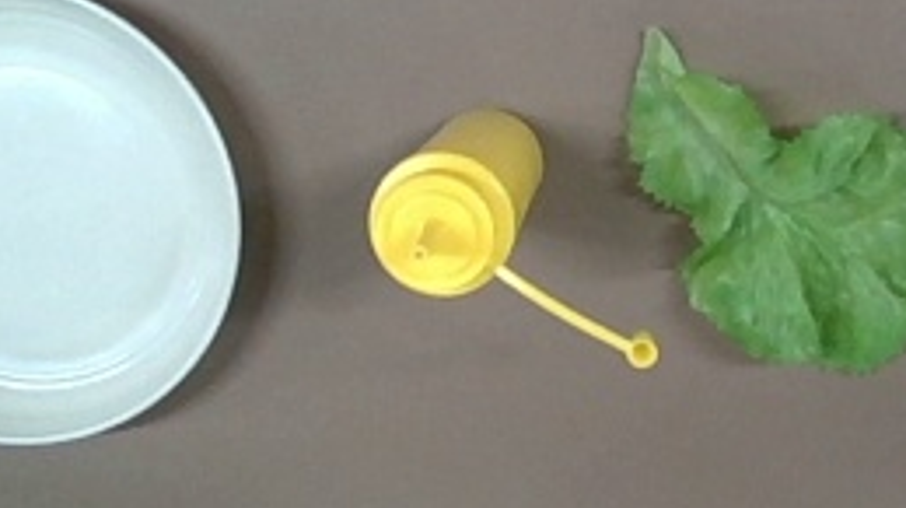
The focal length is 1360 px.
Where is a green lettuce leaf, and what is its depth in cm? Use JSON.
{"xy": [830, 229], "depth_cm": 56.5}
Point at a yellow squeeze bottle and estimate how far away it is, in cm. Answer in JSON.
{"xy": [449, 204], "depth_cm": 42.6}
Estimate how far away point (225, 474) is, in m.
0.603
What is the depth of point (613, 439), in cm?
60.0
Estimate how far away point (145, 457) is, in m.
0.602
